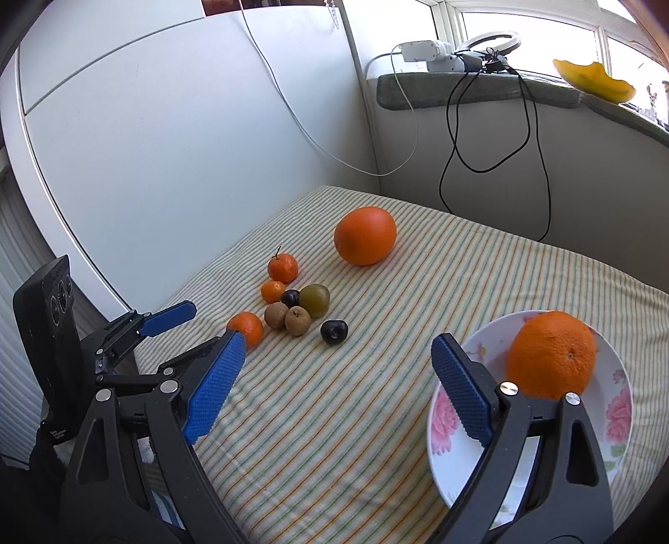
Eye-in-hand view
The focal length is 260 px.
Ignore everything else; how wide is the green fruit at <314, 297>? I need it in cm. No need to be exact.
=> 3 cm.
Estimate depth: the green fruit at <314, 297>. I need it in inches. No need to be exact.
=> 10 in.
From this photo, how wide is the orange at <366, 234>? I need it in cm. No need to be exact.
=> 7 cm.
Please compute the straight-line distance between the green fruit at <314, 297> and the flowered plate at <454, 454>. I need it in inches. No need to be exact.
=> 7 in.
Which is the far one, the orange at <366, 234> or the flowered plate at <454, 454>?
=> The orange.
